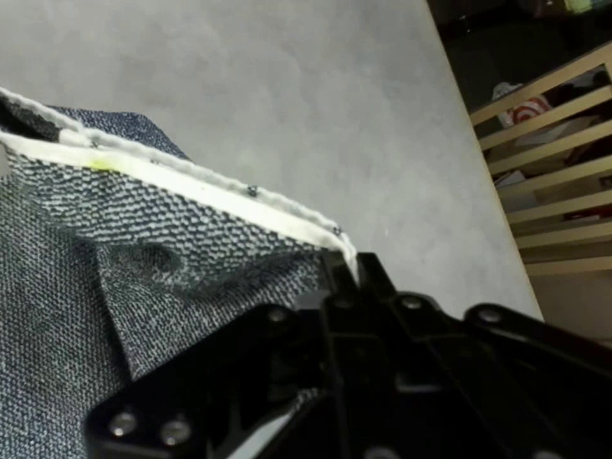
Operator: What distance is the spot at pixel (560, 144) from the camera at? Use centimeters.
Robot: 106.2 centimeters
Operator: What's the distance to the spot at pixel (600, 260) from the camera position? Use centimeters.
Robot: 110.4 centimeters
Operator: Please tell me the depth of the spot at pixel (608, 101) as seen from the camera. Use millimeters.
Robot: 970 millimeters
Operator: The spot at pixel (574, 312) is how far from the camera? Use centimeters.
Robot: 121.7 centimeters
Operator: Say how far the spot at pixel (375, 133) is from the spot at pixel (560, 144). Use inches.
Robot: 27.2 inches
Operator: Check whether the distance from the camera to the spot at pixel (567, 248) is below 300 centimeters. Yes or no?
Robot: Yes
